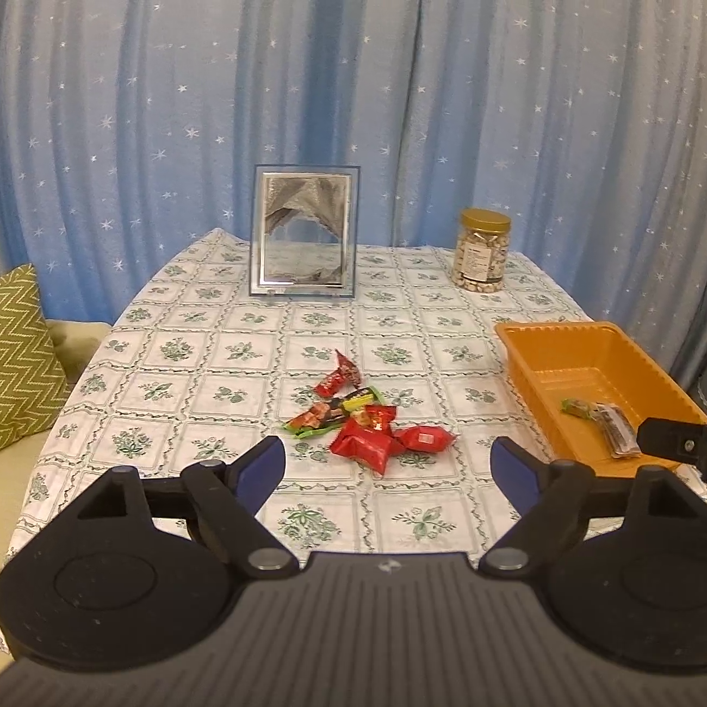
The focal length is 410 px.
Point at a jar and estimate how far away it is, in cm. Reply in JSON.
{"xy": [485, 231], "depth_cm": 68.7}
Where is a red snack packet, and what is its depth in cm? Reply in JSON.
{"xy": [421, 438], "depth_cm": 38.6}
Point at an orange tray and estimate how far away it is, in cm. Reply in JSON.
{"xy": [590, 361], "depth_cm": 54.9}
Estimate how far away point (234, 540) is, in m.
0.064
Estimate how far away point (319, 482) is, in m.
0.361
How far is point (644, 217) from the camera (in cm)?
100.9
